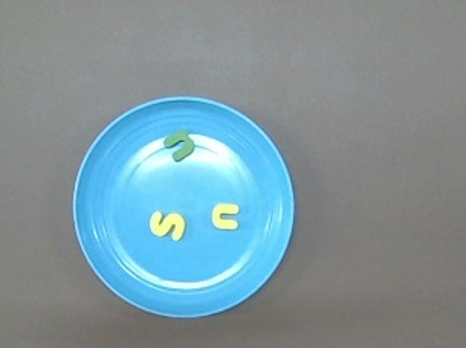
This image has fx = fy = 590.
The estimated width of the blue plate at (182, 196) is 20 centimetres.
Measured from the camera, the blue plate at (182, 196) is 55 centimetres away.
